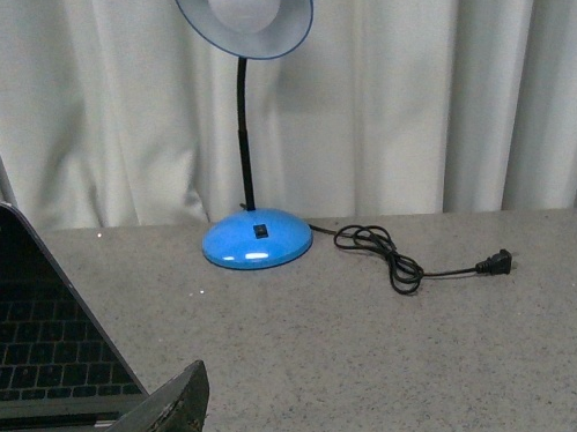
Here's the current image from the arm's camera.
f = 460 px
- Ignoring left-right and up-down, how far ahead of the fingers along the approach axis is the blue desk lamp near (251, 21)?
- 35 centimetres
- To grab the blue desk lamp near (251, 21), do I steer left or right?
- left
